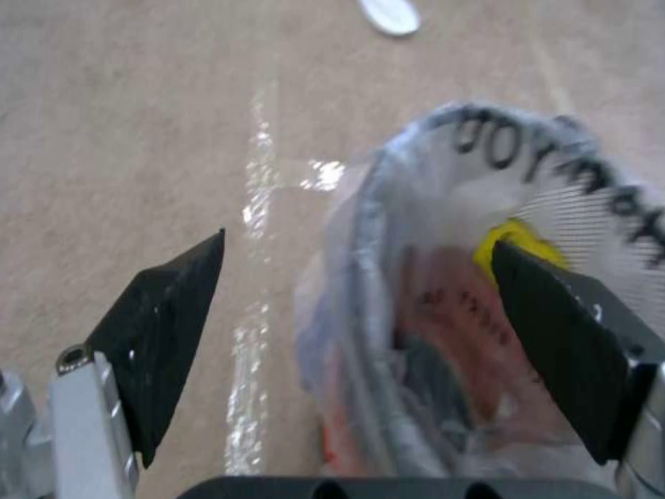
**Question:** Okay, the spot at (129,238) versus the spot at (493,222): which one's closer to the camera?
**Answer:** The spot at (493,222).

**Question:** Taking the spot at (516,195) as the closer one, how much farther is the spot at (238,421)?
**Answer:** Approximately 116 millimetres.

**Question:** What's the range from the camera to the spot at (625,192)?
**Answer:** Approximately 234 millimetres.

